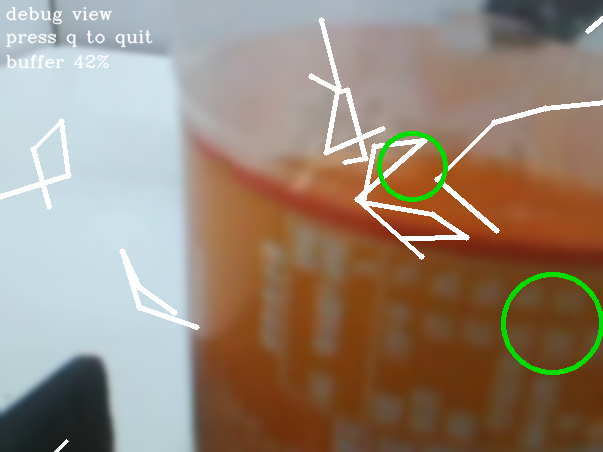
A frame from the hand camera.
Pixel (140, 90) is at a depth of 22.3 inches.
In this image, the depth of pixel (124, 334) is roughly 11.2 inches.
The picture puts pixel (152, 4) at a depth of 25.9 inches.
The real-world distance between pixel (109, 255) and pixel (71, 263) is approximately 0.7 inches.
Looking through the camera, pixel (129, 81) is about 23.0 inches away.
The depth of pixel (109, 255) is 13.3 inches.
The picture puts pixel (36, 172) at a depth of 16.4 inches.
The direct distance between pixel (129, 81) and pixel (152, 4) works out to 4.7 inches.
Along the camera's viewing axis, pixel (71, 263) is 13.0 inches out.
